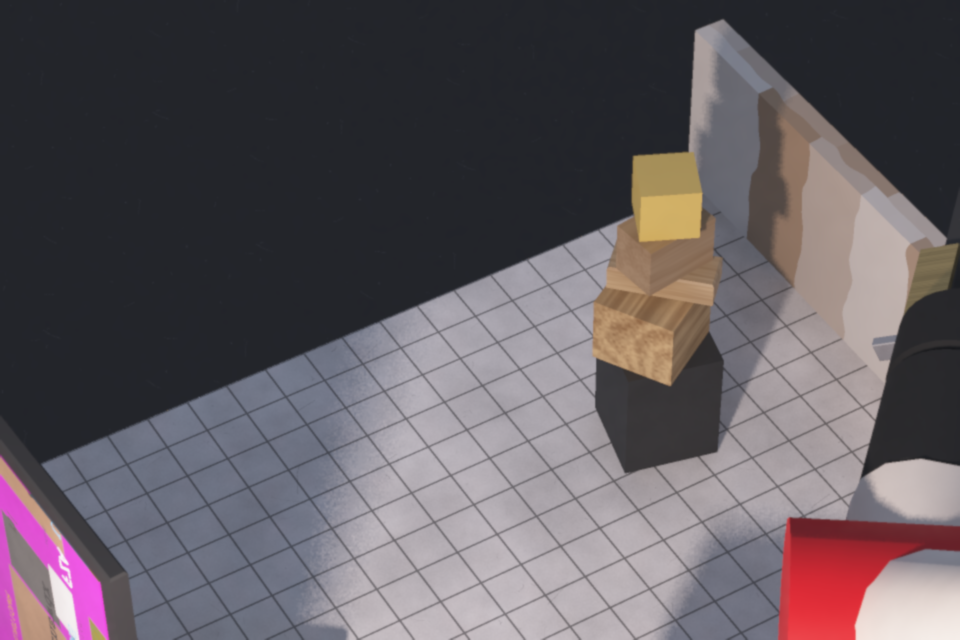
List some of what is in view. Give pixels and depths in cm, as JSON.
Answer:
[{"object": "block", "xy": [662, 255], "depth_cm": 162.3}]

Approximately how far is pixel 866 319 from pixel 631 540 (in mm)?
201

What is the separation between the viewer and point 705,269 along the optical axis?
165.2 centimetres

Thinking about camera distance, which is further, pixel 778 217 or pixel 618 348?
pixel 778 217

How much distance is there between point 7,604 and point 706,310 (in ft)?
1.743

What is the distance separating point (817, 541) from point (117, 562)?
0.325 metres

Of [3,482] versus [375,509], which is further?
[375,509]

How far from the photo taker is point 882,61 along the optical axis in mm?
3297

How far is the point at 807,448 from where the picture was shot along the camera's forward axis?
1740 mm

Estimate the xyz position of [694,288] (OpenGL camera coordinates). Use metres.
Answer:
(0.117, 0.017, -1.647)

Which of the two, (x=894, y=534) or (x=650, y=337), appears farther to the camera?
(x=650, y=337)

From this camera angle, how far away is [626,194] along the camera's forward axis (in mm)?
3151

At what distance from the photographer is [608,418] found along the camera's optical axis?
1738 mm

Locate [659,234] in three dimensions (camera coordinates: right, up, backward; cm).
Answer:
(9.6, 4.6, -161.9)

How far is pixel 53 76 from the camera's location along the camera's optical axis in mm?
3291

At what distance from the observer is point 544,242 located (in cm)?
310.1

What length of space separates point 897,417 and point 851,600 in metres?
0.127

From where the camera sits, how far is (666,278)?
1.638m
